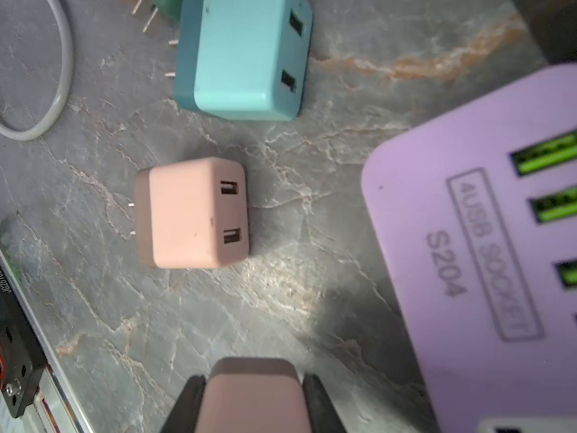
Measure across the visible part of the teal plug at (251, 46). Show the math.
Physical span ≈ 4.9 cm
Endpoints: (179, 39), (307, 52)
Span in the image = √((307 - 179)² + (52 - 39)²) = 129 px
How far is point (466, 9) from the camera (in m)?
0.093
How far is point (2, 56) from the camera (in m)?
0.286
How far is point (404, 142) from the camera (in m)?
0.076
